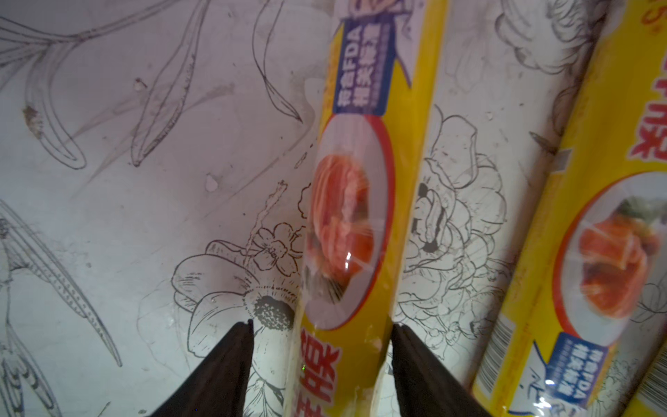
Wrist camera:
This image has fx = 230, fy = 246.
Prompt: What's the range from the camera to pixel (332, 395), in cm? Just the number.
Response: 7.8

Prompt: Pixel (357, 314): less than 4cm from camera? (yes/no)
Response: No.

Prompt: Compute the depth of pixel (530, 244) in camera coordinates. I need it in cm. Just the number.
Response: 11.9

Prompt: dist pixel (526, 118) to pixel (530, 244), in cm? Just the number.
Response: 6.0

